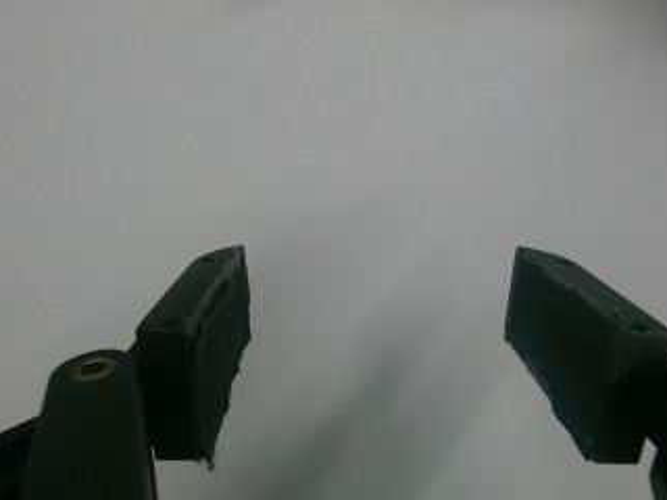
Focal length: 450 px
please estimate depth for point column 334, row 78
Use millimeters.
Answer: Roughly 250mm.
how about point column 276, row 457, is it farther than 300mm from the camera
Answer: No.
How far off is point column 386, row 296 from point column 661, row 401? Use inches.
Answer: Roughly 4.6in.
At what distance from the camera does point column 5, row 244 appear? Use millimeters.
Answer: Roughly 184mm.
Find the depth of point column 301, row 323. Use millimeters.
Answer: Roughly 174mm.
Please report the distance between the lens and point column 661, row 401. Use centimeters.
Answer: Roughly 6.9cm.
